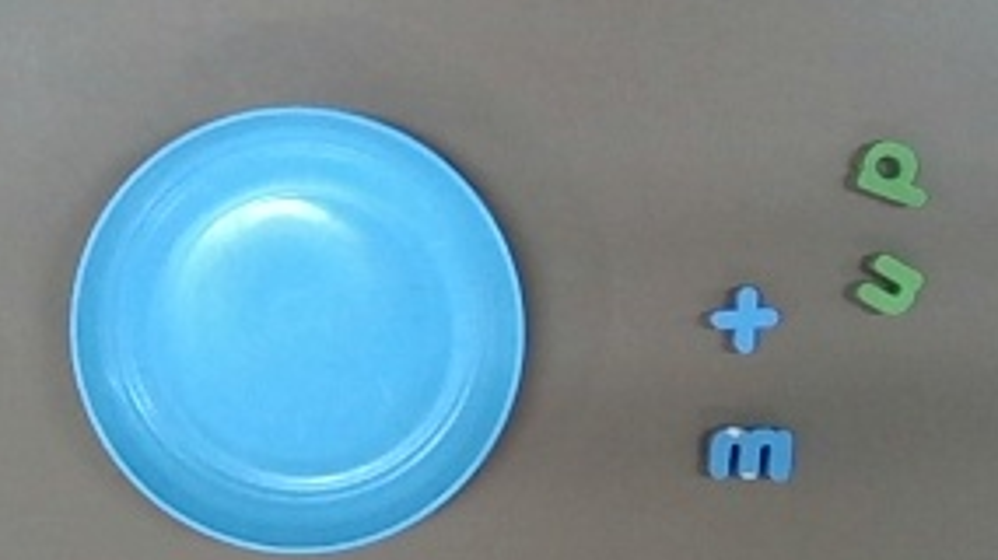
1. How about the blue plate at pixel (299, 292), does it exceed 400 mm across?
No
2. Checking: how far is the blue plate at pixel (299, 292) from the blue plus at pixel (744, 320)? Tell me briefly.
200 mm
